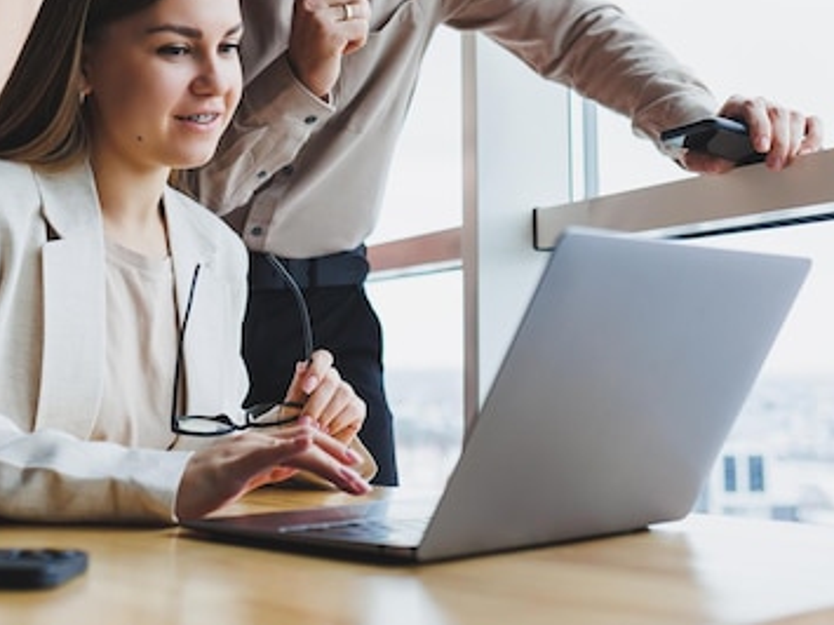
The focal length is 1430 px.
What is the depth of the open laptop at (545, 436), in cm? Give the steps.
Edge pixels: (192, 527), (807, 260)
Physical size ≈ 39.9 cm
Size in the image = √((807 - 192)² + (527 - 260)²) = 670 px
Depth = focal length × physical size / size in the image = 1430 × 39.9 / 670 = 85.2 cm
